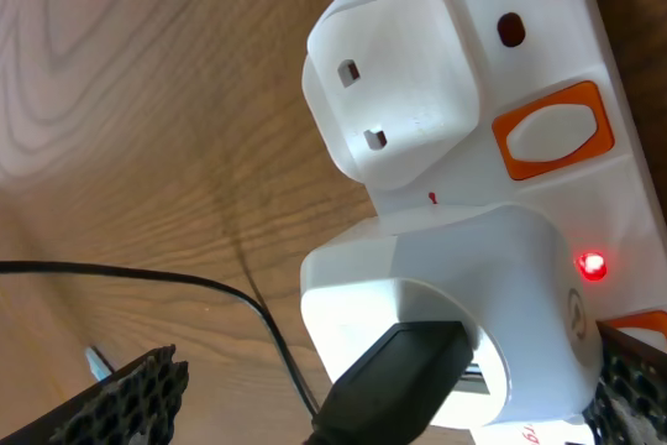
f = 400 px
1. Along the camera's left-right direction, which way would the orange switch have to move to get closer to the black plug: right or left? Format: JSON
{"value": "left"}
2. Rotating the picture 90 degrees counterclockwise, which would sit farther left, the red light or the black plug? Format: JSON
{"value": "the red light"}
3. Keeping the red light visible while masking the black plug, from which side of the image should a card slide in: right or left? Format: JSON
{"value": "left"}
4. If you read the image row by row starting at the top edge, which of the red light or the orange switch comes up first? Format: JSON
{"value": "the orange switch"}
